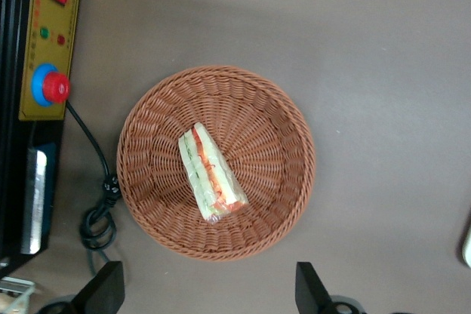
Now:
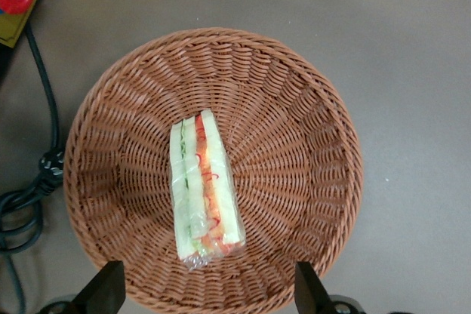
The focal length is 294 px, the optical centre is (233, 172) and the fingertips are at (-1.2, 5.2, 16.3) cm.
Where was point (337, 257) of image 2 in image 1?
[309, 194]
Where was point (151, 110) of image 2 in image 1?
[161, 132]
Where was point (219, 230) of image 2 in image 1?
[222, 197]
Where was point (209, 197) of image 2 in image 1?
[212, 180]
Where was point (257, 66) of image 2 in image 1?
[222, 84]
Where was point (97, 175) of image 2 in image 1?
[141, 185]
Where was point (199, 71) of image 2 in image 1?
[185, 97]
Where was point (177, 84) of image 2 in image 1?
[173, 109]
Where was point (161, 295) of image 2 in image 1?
[203, 249]
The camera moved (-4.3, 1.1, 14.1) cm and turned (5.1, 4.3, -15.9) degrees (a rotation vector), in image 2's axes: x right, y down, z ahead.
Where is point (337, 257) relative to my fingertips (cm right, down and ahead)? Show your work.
In image 1: (309, 194)
Lens distortion: small
Without the rotation = (309, 194) rotated by (-5.1, -4.3, 15.9) degrees = (275, 237)
Shift in x = 275 − 337 = -62 px
Pixels from centre = 275 − 233 = 42 px
Depth = (focal length × move right − pixels from centre × move ahead) / shift = (294 × (-4.3) − 42 × 14.1) / (-62) = (-1264.2 − 592.2) / (-62) = -1856.4 / (-62) = 29.9 cm
Right of the camera = (x − centre x) × depth / focal length = (337 − 233) × 29.9 / 294 = 10.6 cm
Down from the camera = (y − centre y) × depth / focal length = (257 − 172) × 29.9 / 294 = 8.6 cm
Offset = (right, down, depth) − fingertips = (10.6, 8.6, 29.9) − (-1.2, 5.2, 16.3) = (11.8, 3.4, 13.6) cm
Between the fingers? no
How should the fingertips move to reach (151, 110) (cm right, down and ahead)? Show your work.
In image 1: (161, 132)
Lens distortion: small
Without the rotation = (161, 132) rotated by (-5.1, -4.3, 15.9) degrees = (149, 136)
Shift in y = 136 − 110 = 26 px
Pixels from centre = 136 − 172 = -36 px
Depth = (focal length × move down − pixels from centre × move ahead) / shift = (294 × 1.1 − (-36) × 14.1) / 26 = (323.4 − (-507.6)) / 26 = 831 / 26 = 32.0 cm
Right of the camera = (x − centre x) × depth / focal length = (151 − 233) × 32.0 / 294 = -8.9 cm
Down from the camera = (y − centre y) × depth / focal length = (110 − 172) × 32.0 / 294 = -6.7 cm
Offset = (right, down, depth) − fingertips = (-8.9, -6.7, 32.0) − (-1.2, 5.2, 16.3) = (-7.7, -11.9, 15.7) cm
Between the fingers? no
